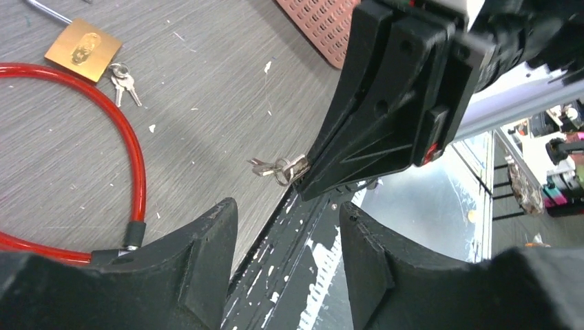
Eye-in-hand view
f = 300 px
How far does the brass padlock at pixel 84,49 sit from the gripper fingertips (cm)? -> Roughly 32 cm.
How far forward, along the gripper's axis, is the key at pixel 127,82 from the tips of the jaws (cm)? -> The key at pixel 127,82: 22 cm.
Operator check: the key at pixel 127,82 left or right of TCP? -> Going by the photo, left.
